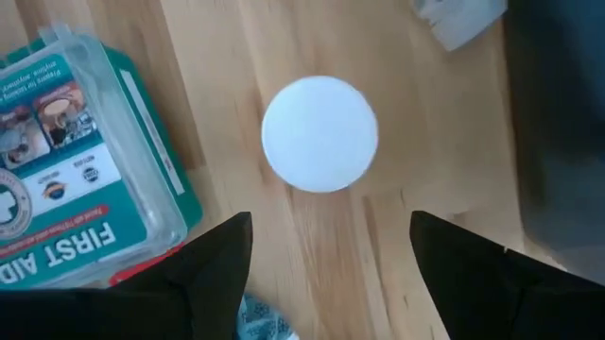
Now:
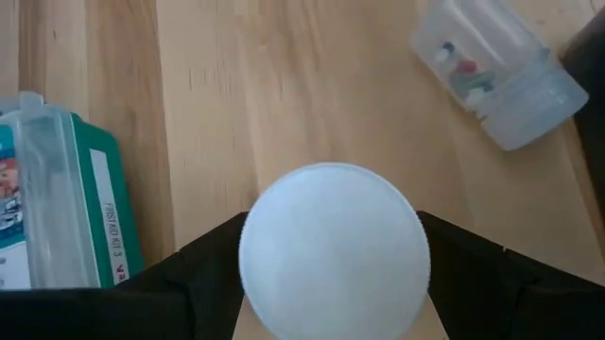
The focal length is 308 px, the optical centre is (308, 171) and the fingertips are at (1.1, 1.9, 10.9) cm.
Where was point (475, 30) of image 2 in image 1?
out of view
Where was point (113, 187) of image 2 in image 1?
[143, 98]
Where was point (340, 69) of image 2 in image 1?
out of view
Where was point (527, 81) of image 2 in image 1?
out of view
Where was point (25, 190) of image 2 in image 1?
[90, 106]
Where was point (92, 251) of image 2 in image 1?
[148, 148]
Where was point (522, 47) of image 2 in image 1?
out of view
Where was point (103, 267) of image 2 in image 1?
[157, 160]
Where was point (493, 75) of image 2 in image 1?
out of view
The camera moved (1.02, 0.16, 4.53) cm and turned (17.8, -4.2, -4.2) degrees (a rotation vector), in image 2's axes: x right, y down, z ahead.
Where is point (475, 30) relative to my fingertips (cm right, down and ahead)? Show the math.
In image 1: out of view, so can't triangulate
Estimated depth: about 11.3 cm
Right of the camera = (x - centre x) * depth / focal length = (475 - 308) * 11.3 / 308 = 6.1 cm
Down from the camera = (y - centre y) * depth / focal length = (30 - 171) * 11.3 / 308 = -5.2 cm
Offset = (right, down, depth) - fingertips = (6.1, -5.2, 11.3) - (1.1, 1.9, 10.9) = (5.0, -7.1, 0.4) cm
Between the fingers? no
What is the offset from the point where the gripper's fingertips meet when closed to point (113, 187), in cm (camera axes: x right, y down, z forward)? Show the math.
In image 1: (143, 98)
Lens distortion: small
With the camera's turn undone = (143, 98) rotated by (-17.8, 4.2, 4.2) degrees = (177, 186)
Parallax in x = 177 - 113 = 64 px
Pixels from centre = 177 - 308 = -131 px
Depth = (focal length * move right - pixels from centre * move ahead) / parallax = (308 * 1.02 - (-131) * 4.53) / 64 = (314.16 - (-593.43)) / 64 = 907.59 / 64 = 14.2 cm
Right of the camera = (x - centre x) * depth / focal length = (113 - 308) * 14.2 / 308 = -9.0 cm
Down from the camera = (y - centre y) * depth / focal length = (187 - 171) * 14.2 / 308 = 0.7 cm
Offset = (right, down, depth) - fingertips = (-9.0, 0.7, 14.2) - (1.1, 1.9, 10.9) = (-10.1, -1.2, 3.3) cm
Between the fingers? no
